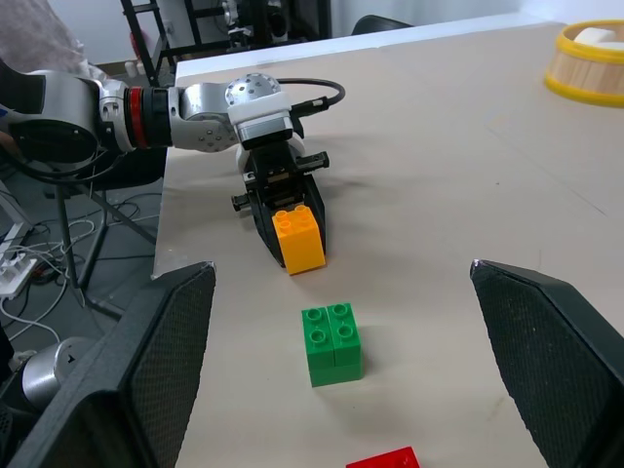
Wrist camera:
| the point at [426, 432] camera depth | 20.8cm. |
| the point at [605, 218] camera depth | 32.0cm. |
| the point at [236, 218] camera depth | 37.5cm. |
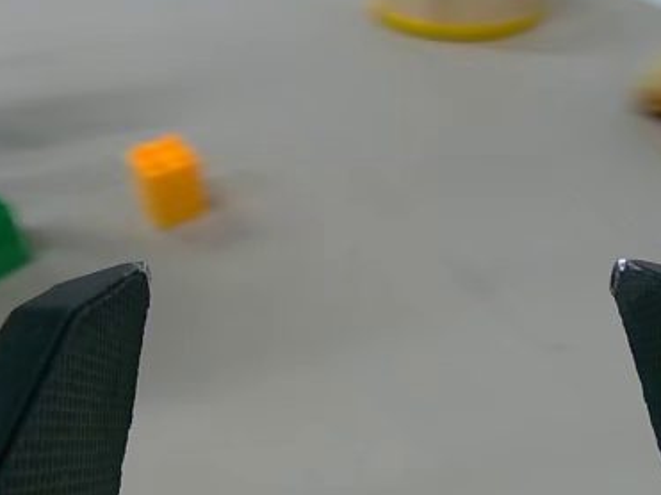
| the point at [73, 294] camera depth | 8.0cm. |
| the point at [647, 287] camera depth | 9.4cm. |
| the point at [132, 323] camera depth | 9.3cm. |
